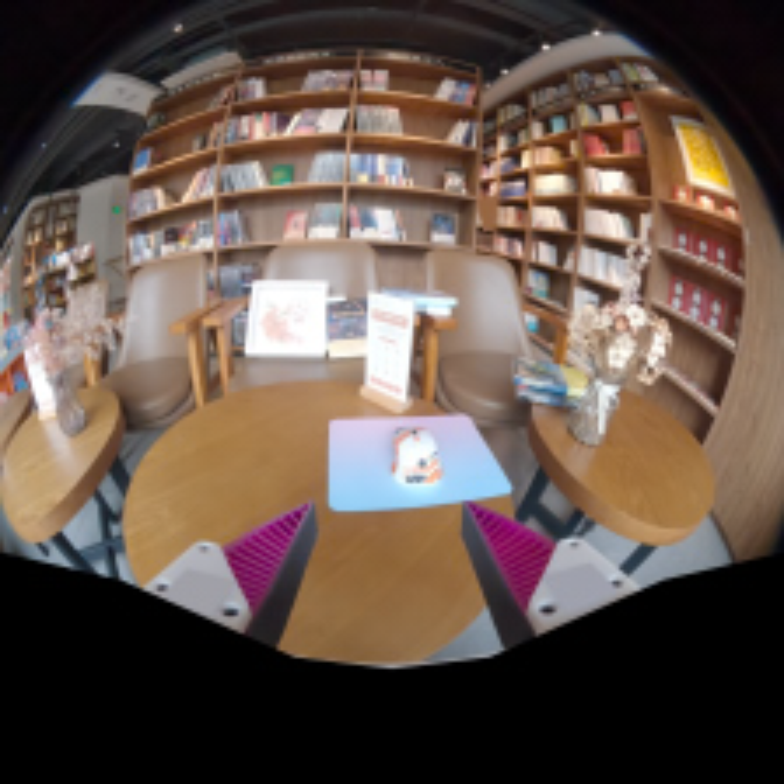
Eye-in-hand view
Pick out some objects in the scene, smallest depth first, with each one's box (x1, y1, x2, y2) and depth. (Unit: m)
1. round wooden side table: [122, 382, 486, 662]; 0.277 m
2. glass vase: [567, 378, 623, 444]; 0.466 m
3. white sign with wooden base: [360, 294, 413, 413]; 0.534 m
4. brown leather chair: [102, 256, 206, 430]; 0.785 m
5. white framed picture: [245, 280, 329, 357]; 1.021 m
6. book: [326, 298, 368, 357]; 1.049 m
7. brown leather chair: [262, 238, 378, 298]; 1.103 m
8. brown leather chair: [424, 248, 536, 427]; 1.136 m
9. book: [270, 164, 294, 186]; 1.556 m
10. book: [284, 210, 308, 238]; 1.807 m
11. book: [430, 214, 455, 245]; 1.868 m

